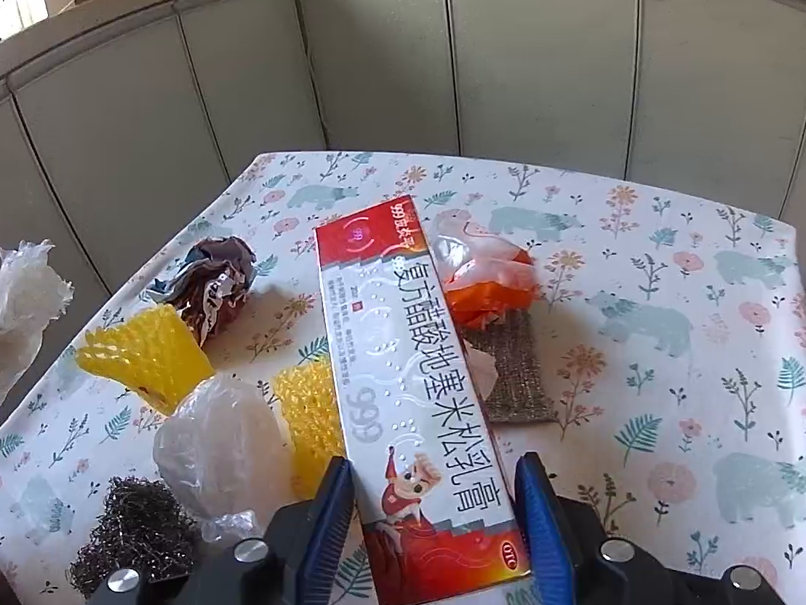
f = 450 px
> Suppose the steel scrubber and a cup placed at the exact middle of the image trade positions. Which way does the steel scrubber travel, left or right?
right
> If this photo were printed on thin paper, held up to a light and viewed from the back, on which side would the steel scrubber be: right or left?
right
